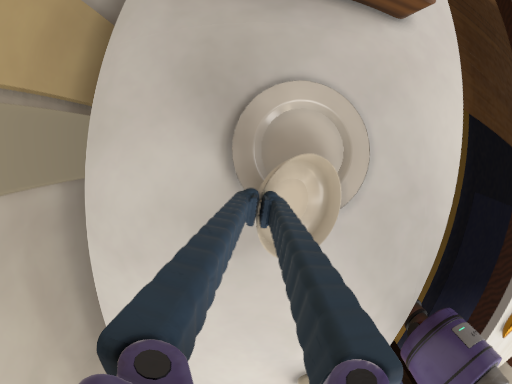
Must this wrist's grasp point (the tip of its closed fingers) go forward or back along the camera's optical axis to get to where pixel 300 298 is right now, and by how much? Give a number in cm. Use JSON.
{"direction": "back", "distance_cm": 20.1}

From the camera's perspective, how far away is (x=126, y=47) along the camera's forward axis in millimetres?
384

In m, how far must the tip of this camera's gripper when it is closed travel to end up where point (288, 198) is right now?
0.089

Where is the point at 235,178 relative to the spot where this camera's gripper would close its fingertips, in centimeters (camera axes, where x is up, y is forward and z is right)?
(4.8, 13.1, -4.6)

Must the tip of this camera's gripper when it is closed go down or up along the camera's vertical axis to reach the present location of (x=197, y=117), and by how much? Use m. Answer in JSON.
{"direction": "up", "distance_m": 0.174}

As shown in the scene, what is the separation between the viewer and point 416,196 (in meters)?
0.429

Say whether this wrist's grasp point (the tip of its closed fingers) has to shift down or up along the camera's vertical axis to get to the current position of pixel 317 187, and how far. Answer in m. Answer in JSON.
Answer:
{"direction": "up", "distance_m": 0.030}

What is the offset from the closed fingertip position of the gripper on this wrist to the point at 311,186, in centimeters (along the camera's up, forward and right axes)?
(3.1, 8.7, 9.8)

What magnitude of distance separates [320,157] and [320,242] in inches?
6.21

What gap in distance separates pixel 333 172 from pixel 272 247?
0.544 ft

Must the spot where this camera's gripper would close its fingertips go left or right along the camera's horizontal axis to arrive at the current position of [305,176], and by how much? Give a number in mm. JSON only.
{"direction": "right", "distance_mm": 84}

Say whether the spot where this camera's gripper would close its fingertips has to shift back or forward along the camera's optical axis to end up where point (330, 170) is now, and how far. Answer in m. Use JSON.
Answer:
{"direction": "forward", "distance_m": 0.056}

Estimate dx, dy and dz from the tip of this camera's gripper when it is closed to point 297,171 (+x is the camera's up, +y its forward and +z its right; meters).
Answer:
(0.056, 0.062, 0.067)

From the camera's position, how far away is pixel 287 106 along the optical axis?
1.299 feet

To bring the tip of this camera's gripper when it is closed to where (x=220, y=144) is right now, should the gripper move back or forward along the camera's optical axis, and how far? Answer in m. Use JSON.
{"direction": "forward", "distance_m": 0.120}

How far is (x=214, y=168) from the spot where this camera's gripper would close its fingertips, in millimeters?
171

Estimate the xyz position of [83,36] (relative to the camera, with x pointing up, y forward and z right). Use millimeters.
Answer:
(622, 502, -690)

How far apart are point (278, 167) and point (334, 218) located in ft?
0.557

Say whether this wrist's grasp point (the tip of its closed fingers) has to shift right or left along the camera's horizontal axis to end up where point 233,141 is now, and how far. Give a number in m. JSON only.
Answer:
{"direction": "left", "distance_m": 0.047}

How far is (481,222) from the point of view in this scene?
3.807ft
